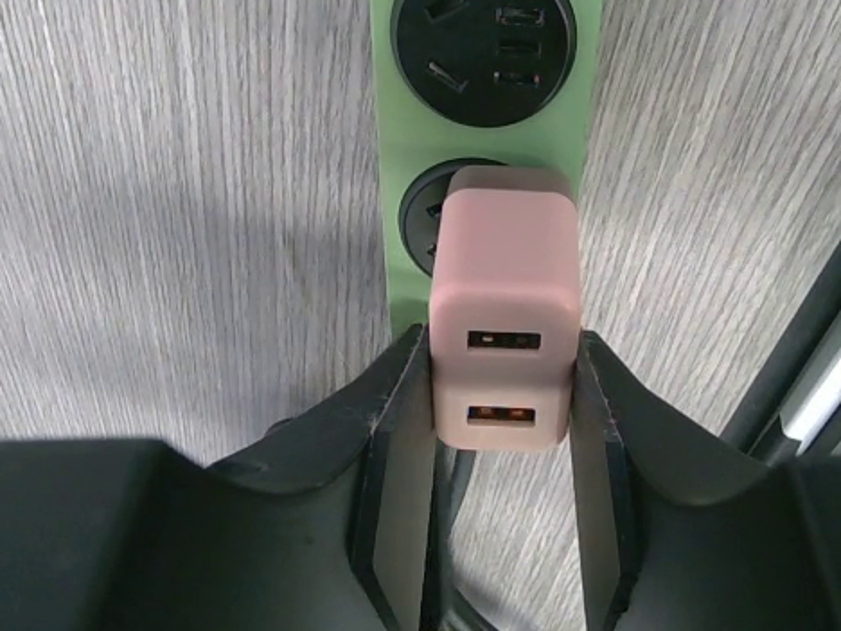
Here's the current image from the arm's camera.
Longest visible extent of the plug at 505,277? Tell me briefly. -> Approximately 58 millimeters.
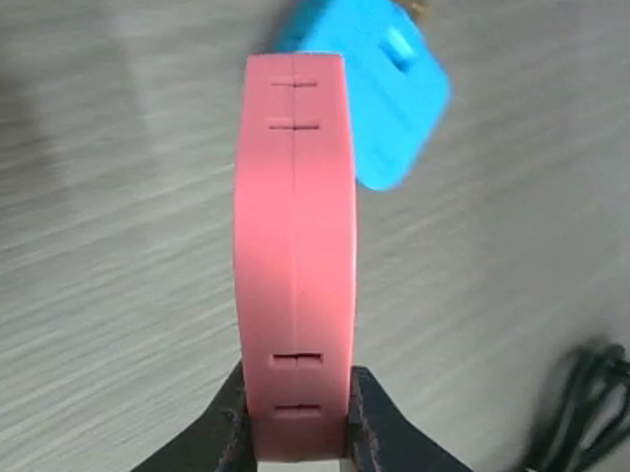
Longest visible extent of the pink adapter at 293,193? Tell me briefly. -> Approximately 68 millimeters.
